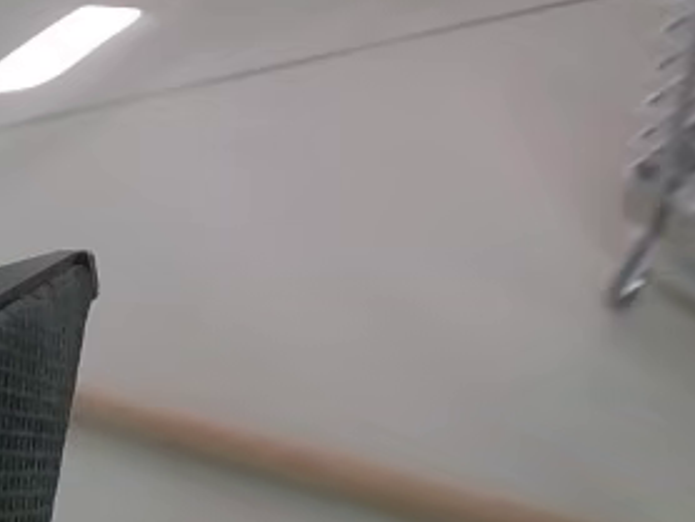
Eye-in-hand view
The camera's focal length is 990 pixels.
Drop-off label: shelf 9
Query: Which is nearer to us in this shot, the long stick @ (293, 470) or the spot at pixel (66, 370)?
Result: The spot at pixel (66, 370)
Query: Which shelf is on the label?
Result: Shelf 9
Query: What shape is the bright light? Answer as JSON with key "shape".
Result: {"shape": "rounded rectangle"}
Query: What is the distance between the camera and the spot at pixel (21, 358) in inches? Round it.
Result: 3 inches
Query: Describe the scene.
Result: This is a blurry, tilted view of a plain pale wall, with a bright light at the upper left and a long brown bar running across the bottom. A dark textured object is partly in view on the left, and a grey metallic object is at the right edge.
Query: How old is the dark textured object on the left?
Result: I can't tell its age from the photo.
Query: Now find how far the long stick @ (293, 470) is from the spot at pixel (301, 91). (Unit: inches) Round it.
Result: 6 inches
Query: What depth does the camera see the spot at pixel (346, 505) at in inches? Round it.
Result: 8 inches
